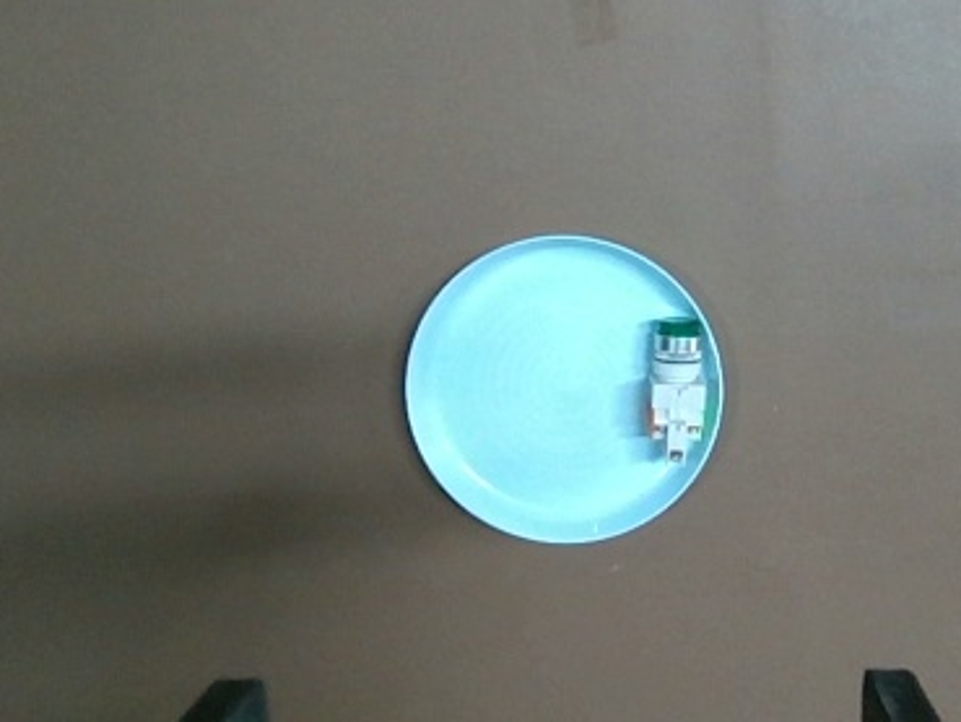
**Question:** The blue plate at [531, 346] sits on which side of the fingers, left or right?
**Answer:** Left

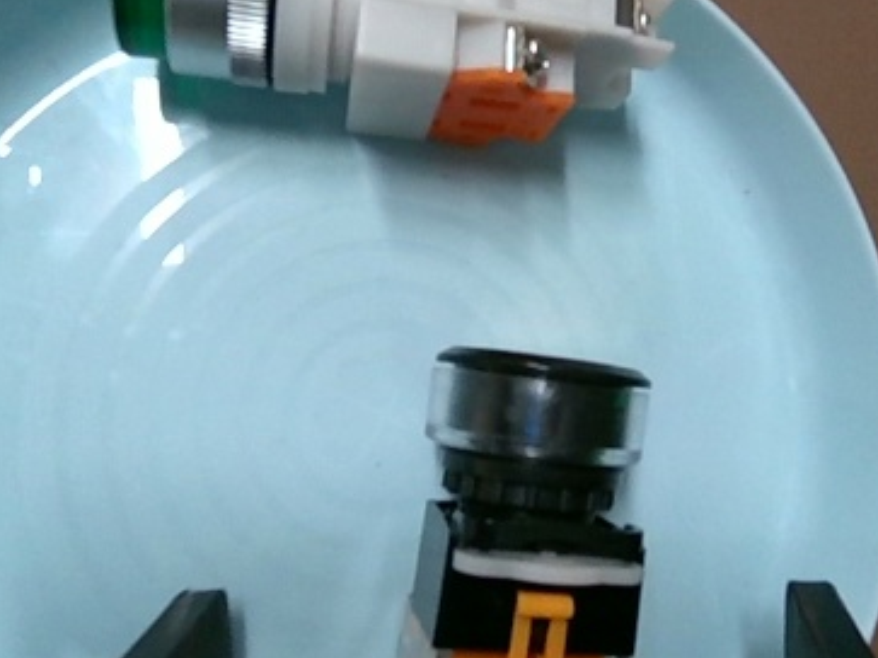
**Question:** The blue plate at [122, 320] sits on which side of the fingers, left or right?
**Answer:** Left

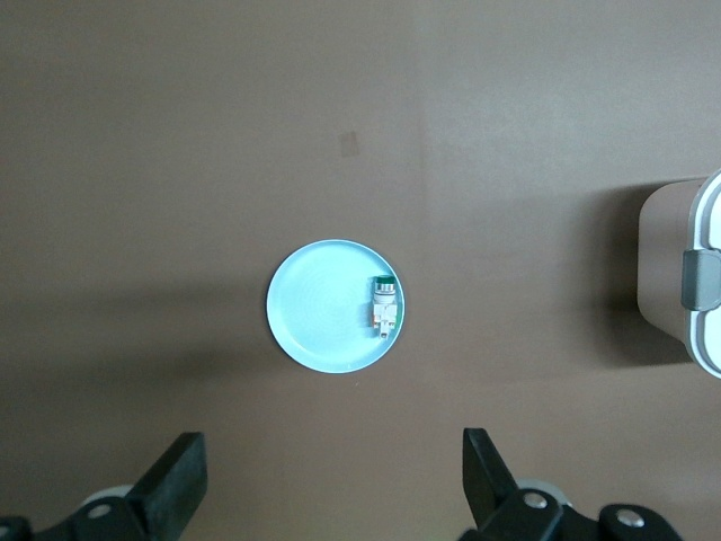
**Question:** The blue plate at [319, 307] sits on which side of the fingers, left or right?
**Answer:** Left

